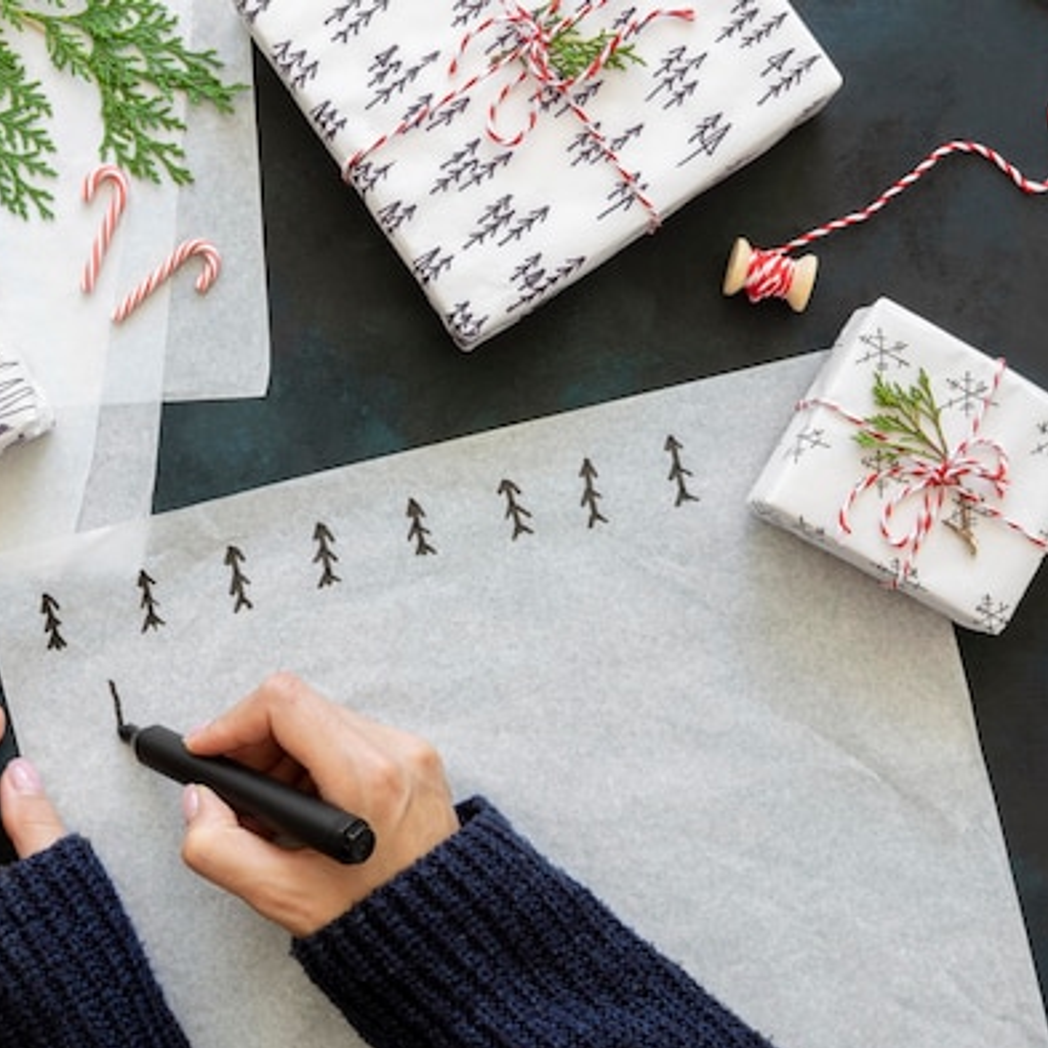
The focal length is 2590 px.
Operator: How far away does the black marker pen sit from the point where this was shot? Answer in a sentence.
Robot: The camera sees the black marker pen at a depth of 1.2 m.
Operator: How do the black marker pen and the candy cane at pixel (x=108, y=217) compare in size? Which is bigger? Answer in a sentence.
Robot: Of the black marker pen and the candy cane at pixel (x=108, y=217), the one you would call bigger is the black marker pen.
Operator: Looking at this photo, what's the depth of the wrapped gift box at pixel (x=932, y=494)? Answer in a sentence.
Robot: The camera sees the wrapped gift box at pixel (x=932, y=494) at a depth of 1.2 m.
Operator: What's the z-distance of the candy cane at pixel (x=108, y=217) from the camera? Answer in a sentence.
Robot: The distance between the lens and the candy cane at pixel (x=108, y=217) is 1.2 m.
